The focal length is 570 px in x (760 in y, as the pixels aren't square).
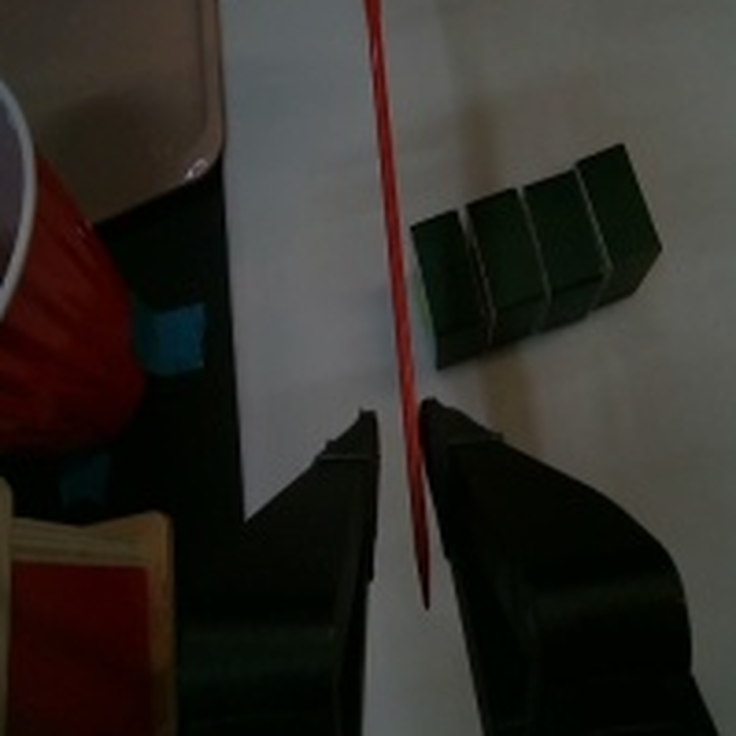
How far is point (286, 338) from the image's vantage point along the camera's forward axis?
0.26 m

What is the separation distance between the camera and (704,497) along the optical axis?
205mm

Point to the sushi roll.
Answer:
(538, 264)

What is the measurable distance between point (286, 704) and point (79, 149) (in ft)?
0.97

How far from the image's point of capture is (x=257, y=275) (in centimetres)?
26.6

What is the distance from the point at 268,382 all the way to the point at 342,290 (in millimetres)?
45

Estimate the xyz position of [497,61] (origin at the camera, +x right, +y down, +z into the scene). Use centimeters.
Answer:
(6.3, -11.1, 26.8)

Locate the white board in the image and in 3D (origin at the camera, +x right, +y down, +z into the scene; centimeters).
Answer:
[674, 68], at (14.1, -10.3, 25.1)

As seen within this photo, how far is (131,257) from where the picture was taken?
280 millimetres

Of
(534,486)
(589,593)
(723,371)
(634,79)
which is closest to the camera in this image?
(589,593)

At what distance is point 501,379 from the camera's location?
235 millimetres

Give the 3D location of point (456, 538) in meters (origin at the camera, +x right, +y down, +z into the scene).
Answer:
(0.018, 0.026, 0.118)

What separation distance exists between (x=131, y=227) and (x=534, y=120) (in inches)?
7.83

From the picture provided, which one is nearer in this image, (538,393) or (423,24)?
(538,393)

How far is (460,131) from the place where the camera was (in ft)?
0.86

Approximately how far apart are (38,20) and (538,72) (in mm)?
286

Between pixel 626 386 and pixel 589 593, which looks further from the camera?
pixel 626 386

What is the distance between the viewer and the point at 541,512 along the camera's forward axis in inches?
3.37

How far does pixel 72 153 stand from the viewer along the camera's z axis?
0.30 m
